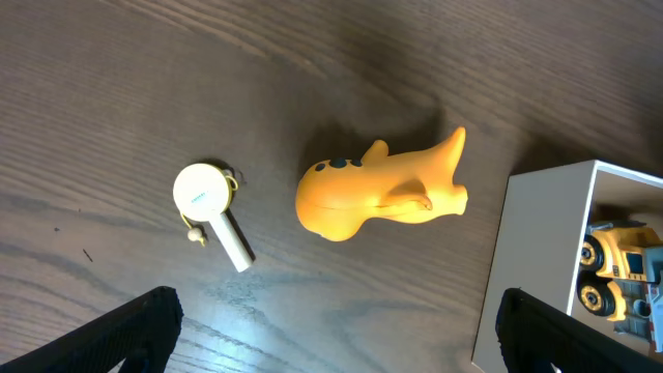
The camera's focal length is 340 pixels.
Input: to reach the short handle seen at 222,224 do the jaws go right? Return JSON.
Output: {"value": false}
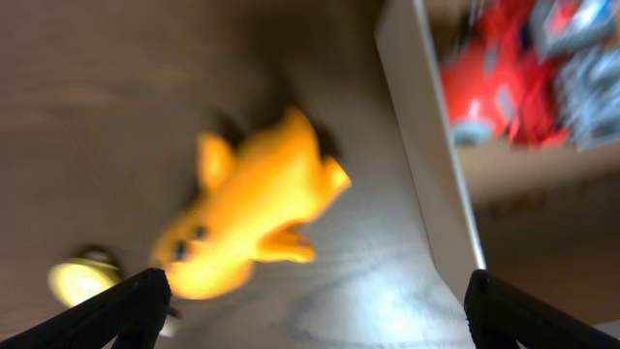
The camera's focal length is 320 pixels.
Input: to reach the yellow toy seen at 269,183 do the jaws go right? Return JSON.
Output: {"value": false}
